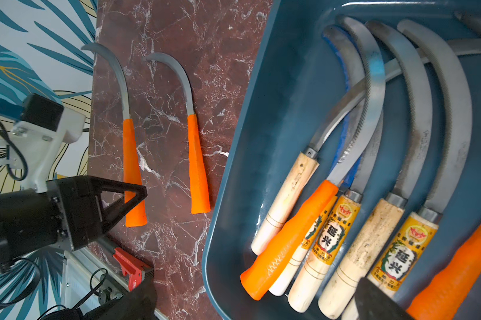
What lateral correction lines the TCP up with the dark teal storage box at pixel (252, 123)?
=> Estimate: 0.4cm to the left.
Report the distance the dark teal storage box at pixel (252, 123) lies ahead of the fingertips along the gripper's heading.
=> About 14.1cm along the axis.
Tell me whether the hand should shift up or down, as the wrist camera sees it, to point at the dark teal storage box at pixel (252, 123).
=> I'd say up.
